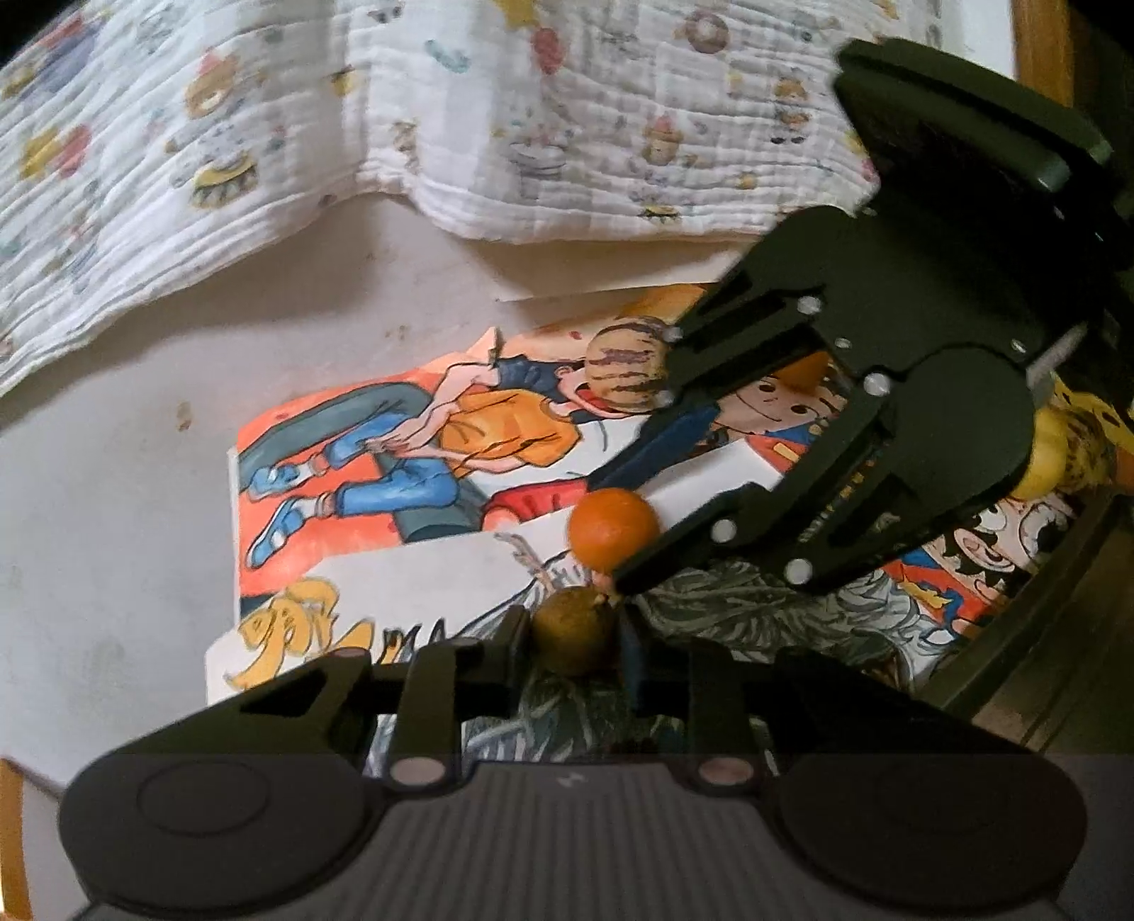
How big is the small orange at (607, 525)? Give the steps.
Real size ≈ 3.1 cm
Edges: (572, 553), (643, 499)
Apparent size = √((643 - 572)² + (553 - 499)²) = 89 px
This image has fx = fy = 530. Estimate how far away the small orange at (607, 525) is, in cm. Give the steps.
Depth = focal length · real size / apparent size = 530 · 3.1 / 89 = 18.5 cm
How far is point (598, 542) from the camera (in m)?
0.181
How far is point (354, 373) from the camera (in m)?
0.298
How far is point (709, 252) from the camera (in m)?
0.336
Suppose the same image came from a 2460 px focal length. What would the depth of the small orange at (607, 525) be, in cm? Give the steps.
Depth = focal length · real size / apparent size = 2460 · 3.1 / 89 = 85.7 cm
